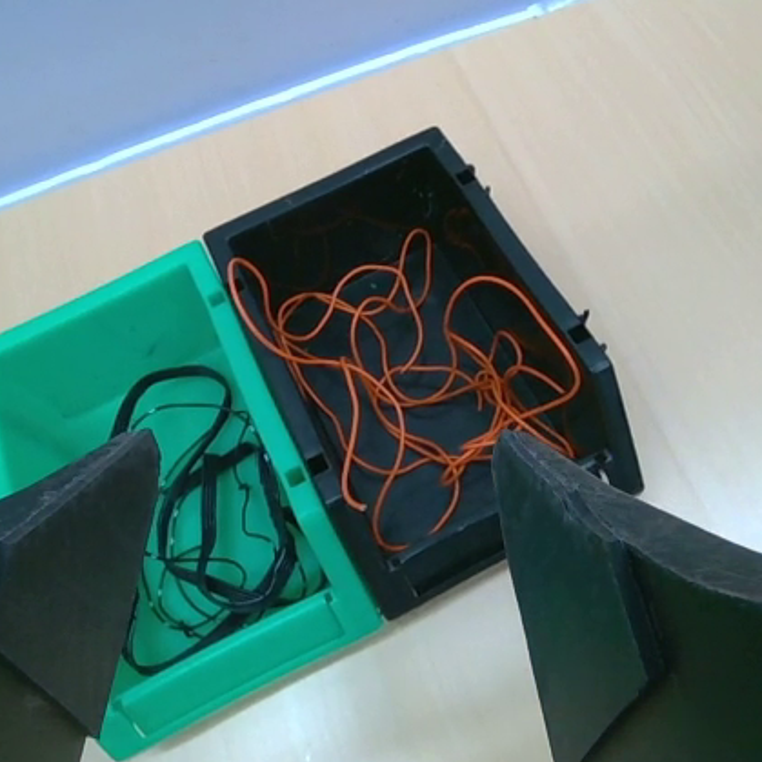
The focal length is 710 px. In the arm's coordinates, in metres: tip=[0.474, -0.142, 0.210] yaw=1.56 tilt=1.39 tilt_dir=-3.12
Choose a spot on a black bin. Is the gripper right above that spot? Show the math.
Black bin: at (353, 219)
Where the gripper would land: (401, 584)
Gap right in the picture ≈ -0.015 m
Gap up in the picture ≈ 0.167 m
Picture right, in the arm's axes = (cos(yaw), sin(yaw)) = (cos(1.56), sin(1.56)) = (0.011, 1.000)
Picture up, in the arm's axes = (-sin(yaw), cos(yaw)) = (-1.000, 0.011)
Move = gap right × picture right + gap up × picture up = -0.015 × (0.011, 1.000) + 0.167 × (-1.000, 0.011) = (-0.167, -0.013) m
New position = tip + move = (0.474, -0.142) + (-0.167, -0.013) = (0.307, -0.155) m
Length of the move = √((-0.167)² + (-0.013)²) = 0.168 m
Lined up (within 0.02 m)? 0.168 ≥ 0.02, so no
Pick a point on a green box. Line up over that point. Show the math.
Green box: at (46, 384)
Where the gripper would land: (401, 584)
Gap right in the picture ≈ -0.167 m
Gap up in the picture ≈ 0.097 m
Picture right, in the arm's axes = (cos(yaw), sin(yaw)) = (cos(1.56), sin(1.56)) = (0.011, 1.000)
Picture up, in the arm's axes = (-sin(yaw), cos(yaw)) = (-1.000, 0.011)
Move = gap right × picture right + gap up × picture up = -0.167 × (0.011, 1.000) + 0.097 × (-1.000, 0.011) = (-0.099, -0.166) m
New position = tip + move = (0.474, -0.142) + (-0.099, -0.166) = (0.375, -0.308) m
Length of the move = √((-0.099)² + (-0.166)²) = 0.193 m
Lined up to begin with (within 0.02 m)? 0.193 ≥ 0.02, so no
